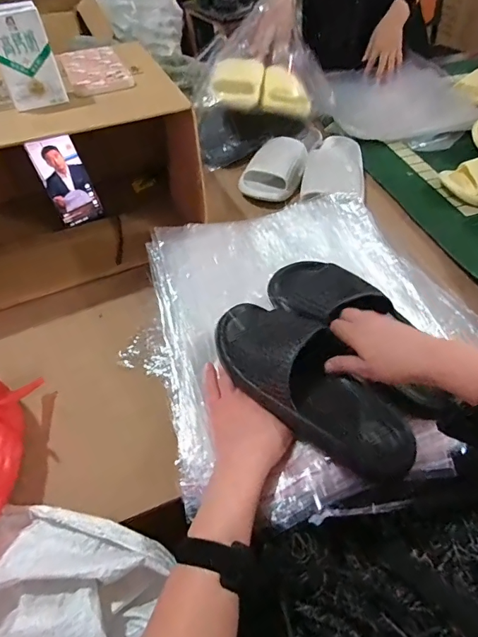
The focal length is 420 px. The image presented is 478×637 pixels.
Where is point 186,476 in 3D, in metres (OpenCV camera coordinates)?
(-0.057, 0.172, 0.481)

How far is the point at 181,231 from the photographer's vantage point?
2.093ft

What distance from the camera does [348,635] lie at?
0.42 meters

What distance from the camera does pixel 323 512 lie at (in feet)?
1.67

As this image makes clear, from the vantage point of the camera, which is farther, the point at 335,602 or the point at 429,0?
the point at 429,0

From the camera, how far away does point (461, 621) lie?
444mm

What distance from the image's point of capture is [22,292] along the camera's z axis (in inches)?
27.39

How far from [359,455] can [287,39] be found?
0.83 metres

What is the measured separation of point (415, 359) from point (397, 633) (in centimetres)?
26.5

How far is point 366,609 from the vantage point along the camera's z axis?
46.0 centimetres

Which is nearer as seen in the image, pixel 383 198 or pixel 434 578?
pixel 434 578

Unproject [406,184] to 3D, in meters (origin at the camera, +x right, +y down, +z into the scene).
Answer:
(0.343, -0.274, 0.813)

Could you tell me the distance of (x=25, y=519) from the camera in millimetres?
463

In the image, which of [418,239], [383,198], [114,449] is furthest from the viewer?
[383,198]

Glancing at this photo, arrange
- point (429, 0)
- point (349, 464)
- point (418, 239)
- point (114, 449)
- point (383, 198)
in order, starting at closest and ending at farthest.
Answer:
point (349, 464), point (114, 449), point (418, 239), point (383, 198), point (429, 0)

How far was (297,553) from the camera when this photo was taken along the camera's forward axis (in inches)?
21.18

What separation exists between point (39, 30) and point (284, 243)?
418mm

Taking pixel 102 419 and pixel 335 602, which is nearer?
pixel 335 602

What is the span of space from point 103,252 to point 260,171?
0.34 m

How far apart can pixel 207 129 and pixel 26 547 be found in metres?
0.77

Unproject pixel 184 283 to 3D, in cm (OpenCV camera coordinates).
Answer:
(-7.5, -5.1, 59.5)

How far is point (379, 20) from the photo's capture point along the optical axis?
1100 millimetres

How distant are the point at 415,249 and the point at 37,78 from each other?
0.62 m
